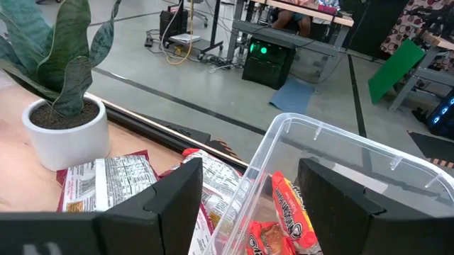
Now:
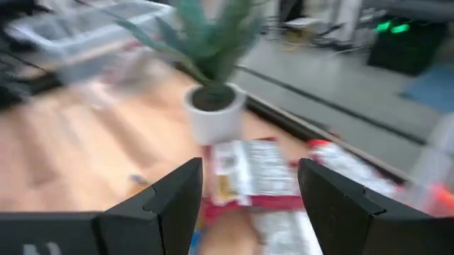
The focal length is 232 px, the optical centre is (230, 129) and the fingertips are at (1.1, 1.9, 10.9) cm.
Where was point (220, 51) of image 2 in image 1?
[63, 58]
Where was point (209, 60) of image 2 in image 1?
[51, 69]
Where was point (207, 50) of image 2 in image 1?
[44, 56]
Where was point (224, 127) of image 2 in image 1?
[83, 145]
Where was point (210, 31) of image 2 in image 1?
[47, 34]
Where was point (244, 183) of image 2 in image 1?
[100, 207]
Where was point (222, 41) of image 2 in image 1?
[64, 47]
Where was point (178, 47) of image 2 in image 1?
[3, 52]
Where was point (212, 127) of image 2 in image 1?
[66, 147]
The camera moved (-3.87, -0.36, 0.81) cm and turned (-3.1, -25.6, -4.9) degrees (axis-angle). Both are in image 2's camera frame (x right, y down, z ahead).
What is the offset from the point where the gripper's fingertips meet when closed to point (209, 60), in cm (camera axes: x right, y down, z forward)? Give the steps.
In image 1: (51, 69)
Lens distortion: small, but there's too little parallax to triangulate reliably
Depth ~ 29.7 cm
Right of the camera = (x - centre x) * depth / focal length = (209 - 230) * 29.7 / 232 = -2.7 cm
Down from the camera = (y - centre y) * depth / focal length = (60 - 129) * 29.7 / 232 = -8.8 cm
Offset = (right, down, depth) - fingertips = (-2.7, -8.8, 29.7) - (1.1, 1.9, 10.9) = (-3.8, -10.7, 18.8) cm
Between the fingers? no
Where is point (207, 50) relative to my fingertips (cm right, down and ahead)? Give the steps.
In image 1: (44, 56)
Lens distortion: small, but there's too little parallax to triangulate reliably
Depth ~ 29.0 cm
Right of the camera = (x - centre x) * depth / focal length = (207 - 230) * 29.0 / 232 = -2.9 cm
Down from the camera = (y - centre y) * depth / focal length = (50 - 129) * 29.0 / 232 = -9.9 cm
Offset = (right, down, depth) - fingertips = (-2.9, -9.9, 29.0) - (1.1, 1.9, 10.9) = (-4.0, -11.8, 18.1) cm
Between the fingers? no
